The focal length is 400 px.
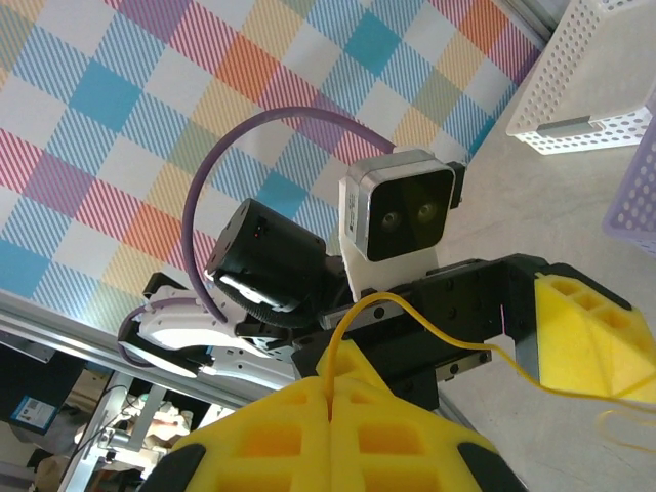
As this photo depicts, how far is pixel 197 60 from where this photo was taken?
0.70 m

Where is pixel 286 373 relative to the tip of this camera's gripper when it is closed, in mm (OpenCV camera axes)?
(-50, 130, 434)

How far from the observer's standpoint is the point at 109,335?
0.79m

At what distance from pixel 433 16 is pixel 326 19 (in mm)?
221

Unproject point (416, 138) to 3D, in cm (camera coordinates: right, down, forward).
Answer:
(19.7, -22.9, 84.8)

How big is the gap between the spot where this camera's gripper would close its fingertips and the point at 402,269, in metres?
0.12

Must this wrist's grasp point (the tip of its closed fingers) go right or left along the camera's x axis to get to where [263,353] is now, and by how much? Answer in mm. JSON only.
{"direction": "left", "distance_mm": 53}

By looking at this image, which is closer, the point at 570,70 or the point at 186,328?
the point at 186,328

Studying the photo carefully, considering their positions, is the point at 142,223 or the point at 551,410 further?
the point at 142,223

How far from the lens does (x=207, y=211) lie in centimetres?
77.3

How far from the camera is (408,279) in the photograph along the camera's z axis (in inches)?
8.18

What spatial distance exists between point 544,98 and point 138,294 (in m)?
0.81

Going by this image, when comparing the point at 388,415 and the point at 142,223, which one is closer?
the point at 388,415

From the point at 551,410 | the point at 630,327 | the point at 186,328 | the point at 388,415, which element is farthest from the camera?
the point at 551,410

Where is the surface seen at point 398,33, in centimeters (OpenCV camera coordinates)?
(14.6, -41.7, 77.8)

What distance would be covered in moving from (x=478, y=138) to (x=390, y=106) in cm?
22.5

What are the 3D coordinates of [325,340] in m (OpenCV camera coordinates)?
(0.001, 0.038, 0.165)

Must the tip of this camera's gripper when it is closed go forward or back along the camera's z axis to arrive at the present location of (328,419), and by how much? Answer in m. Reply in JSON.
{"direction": "back", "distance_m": 0.022}

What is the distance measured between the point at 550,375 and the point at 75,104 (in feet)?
2.53

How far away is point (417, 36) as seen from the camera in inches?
31.12

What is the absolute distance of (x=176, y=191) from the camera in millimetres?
748

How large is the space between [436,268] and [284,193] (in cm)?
61.8

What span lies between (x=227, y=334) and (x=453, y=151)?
0.70 metres

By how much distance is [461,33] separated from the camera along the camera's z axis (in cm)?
81.3

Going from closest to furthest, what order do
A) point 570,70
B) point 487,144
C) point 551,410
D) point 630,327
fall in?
1. point 630,327
2. point 551,410
3. point 570,70
4. point 487,144

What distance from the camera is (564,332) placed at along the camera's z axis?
7.03 inches

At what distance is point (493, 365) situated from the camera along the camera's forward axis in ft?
1.83
